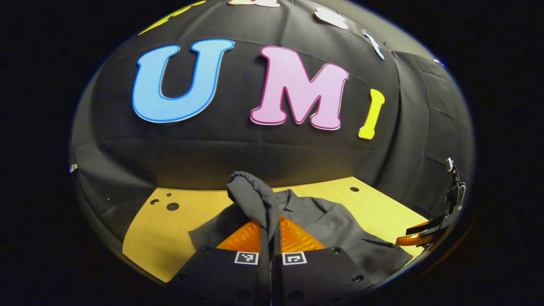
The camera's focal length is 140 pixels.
A string stretched from the point at x=245, y=187 to the point at x=385, y=177 would measure 91.4 centimeters.
A string stretched from the point at x=339, y=179 to the point at x=286, y=201 would measure 37.4 centimeters.
A string stretched from the point at x=359, y=161 to the point at x=264, y=155 would measure 53.9 centimeters.
Between the point at x=359, y=161 and the point at x=245, y=187, the one more in the foreground is the point at x=245, y=187.
From the camera's viewpoint, the farther of the point at x=264, y=155 and the point at x=385, y=177 is the point at x=385, y=177.
Comparing how far the point at x=290, y=216 and the point at x=286, y=201 are from the camera, the farther is the point at x=286, y=201.
From the viewpoint of this photo, the point at x=339, y=179 is 68.5 centimeters away.
